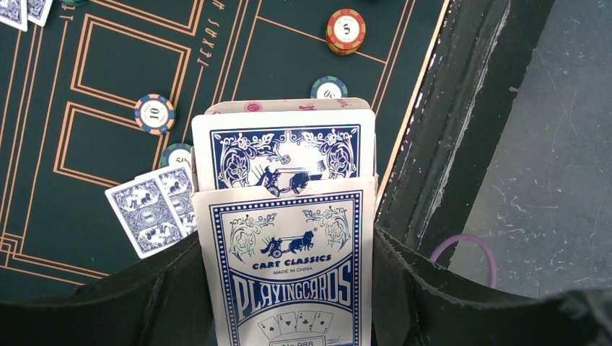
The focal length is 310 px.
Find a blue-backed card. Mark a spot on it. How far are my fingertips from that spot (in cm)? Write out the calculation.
Where the fingertips would meet: at (294, 226), depth: about 14.8 cm
Blue-backed card: at (275, 151), depth: about 10.6 cm
Ahead = object depth - fingertip depth = 10.6 - 14.8 = -4.2 cm
Right of the fingertips: about -0.4 cm
Down from the fingertips: about -3.3 cm
Total distance = sqrt(ahead^2 + right^2 + down^2) = sqrt((-4.2)^2 + (-0.4)^2 + (-3.3)^2) = 5.4 cm
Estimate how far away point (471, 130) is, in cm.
36.3
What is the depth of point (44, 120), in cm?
32.4
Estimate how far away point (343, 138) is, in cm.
10.9
